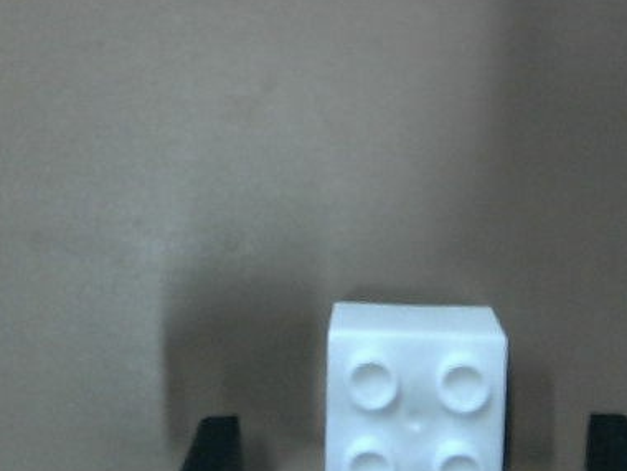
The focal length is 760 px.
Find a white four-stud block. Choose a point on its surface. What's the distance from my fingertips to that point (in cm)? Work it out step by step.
Where the fingertips would meet: pixel (419, 439), depth: about 16.0 cm
White four-stud block: pixel (416, 372), depth: about 13.9 cm
Ahead = object depth - fingertip depth = 13.9 - 16.0 = -2.1 cm
Right of the fingertips: about -0.2 cm
Down from the fingertips: about -2.0 cm
Distance = sqrt(ahead^2 + right^2 + down^2) = sqrt((-2.1)^2 + (-0.2)^2 + (-2.0)^2) = 2.9 cm
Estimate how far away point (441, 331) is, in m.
0.14
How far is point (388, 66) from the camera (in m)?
0.15
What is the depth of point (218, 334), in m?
0.16
